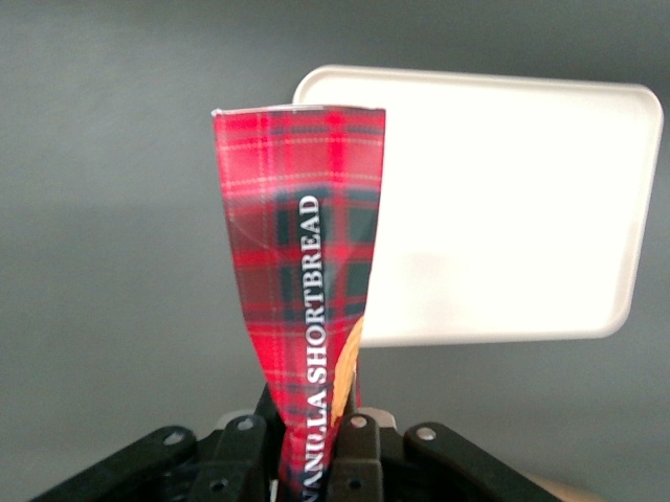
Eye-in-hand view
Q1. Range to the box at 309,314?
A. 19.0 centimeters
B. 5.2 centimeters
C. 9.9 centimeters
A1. C

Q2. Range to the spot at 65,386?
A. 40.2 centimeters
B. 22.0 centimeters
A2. A

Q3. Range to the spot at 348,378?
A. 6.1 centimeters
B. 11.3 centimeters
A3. B

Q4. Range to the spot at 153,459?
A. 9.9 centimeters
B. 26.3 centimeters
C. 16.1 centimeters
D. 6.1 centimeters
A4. A

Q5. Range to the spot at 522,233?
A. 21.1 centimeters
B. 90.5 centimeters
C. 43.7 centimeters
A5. C

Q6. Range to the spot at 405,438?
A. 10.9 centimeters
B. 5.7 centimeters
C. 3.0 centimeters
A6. A

